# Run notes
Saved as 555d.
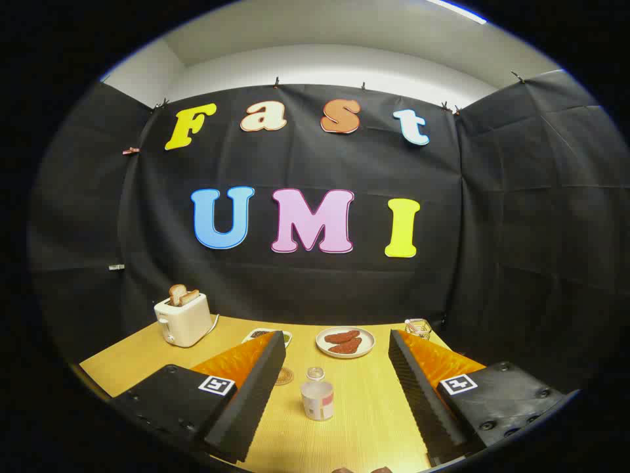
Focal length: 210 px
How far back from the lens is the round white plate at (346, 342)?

0.633m

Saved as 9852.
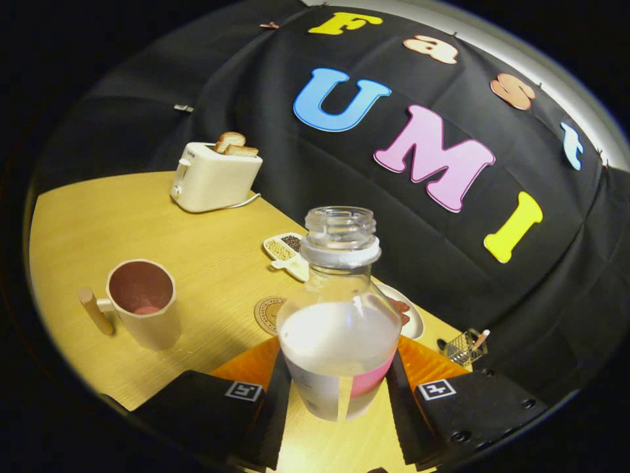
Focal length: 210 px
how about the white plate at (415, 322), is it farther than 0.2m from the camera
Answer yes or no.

yes

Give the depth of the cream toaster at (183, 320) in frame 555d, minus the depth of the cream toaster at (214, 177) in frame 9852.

0.109m

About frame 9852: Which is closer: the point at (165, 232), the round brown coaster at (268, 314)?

the round brown coaster at (268, 314)

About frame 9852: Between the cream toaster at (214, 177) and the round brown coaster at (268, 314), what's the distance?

0.353m

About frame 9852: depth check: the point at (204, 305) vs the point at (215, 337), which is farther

the point at (204, 305)

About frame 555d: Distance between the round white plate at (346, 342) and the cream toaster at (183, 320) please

0.546m

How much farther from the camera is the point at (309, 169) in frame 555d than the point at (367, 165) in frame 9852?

0.281m

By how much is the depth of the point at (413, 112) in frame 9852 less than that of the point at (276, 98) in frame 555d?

0.393m

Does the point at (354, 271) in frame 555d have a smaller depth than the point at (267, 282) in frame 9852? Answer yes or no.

no

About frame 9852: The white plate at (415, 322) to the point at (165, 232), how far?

0.624m

